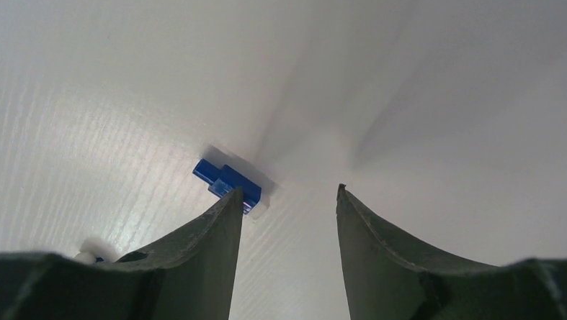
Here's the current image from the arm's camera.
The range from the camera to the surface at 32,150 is 155 mm.
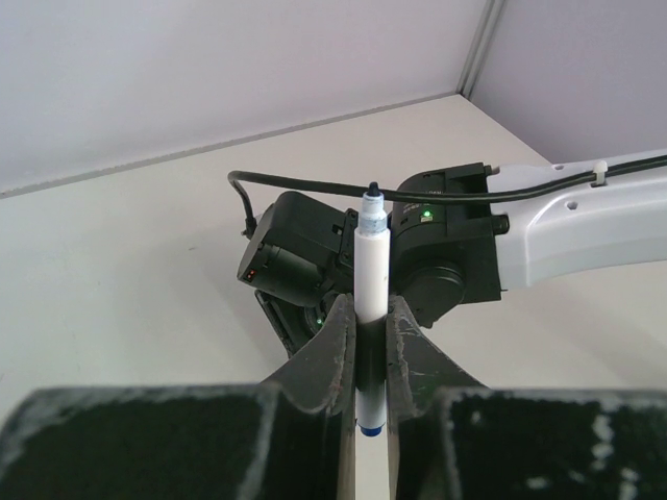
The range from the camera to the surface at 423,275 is 247 mm.
